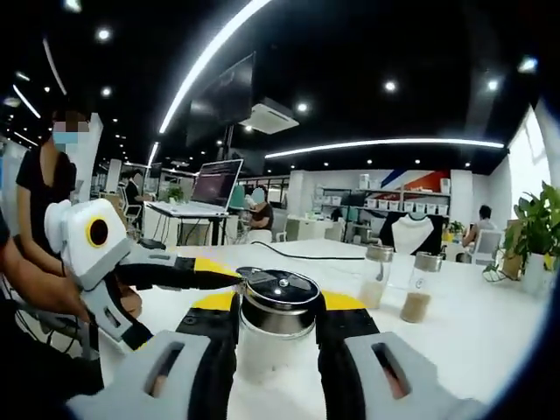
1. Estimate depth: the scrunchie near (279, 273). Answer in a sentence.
I can't see the scrunchie here.
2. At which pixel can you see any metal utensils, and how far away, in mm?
No metal utensils in view, so I can't say.
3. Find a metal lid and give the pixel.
(280, 293)
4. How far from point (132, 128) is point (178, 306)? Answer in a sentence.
Taking depth into account, point (178, 306) and point (132, 128) are 5903 mm apart.
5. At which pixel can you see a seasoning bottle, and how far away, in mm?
(276, 328), 86 mm
